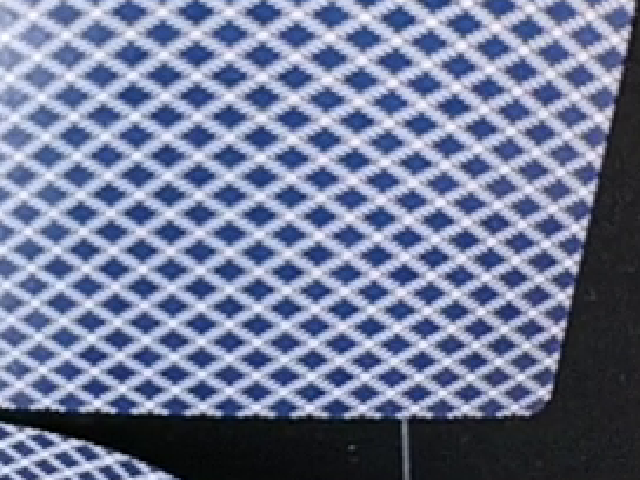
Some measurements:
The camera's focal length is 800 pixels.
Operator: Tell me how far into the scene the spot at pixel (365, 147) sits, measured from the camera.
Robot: about 80 mm
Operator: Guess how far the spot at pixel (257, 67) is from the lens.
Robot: about 75 mm
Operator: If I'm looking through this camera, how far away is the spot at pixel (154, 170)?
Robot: about 80 mm
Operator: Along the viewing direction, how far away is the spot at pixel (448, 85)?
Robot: about 77 mm
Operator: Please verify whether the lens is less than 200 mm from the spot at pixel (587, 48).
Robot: yep
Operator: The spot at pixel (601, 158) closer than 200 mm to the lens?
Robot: yep
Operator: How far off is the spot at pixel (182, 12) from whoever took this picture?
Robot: about 73 mm
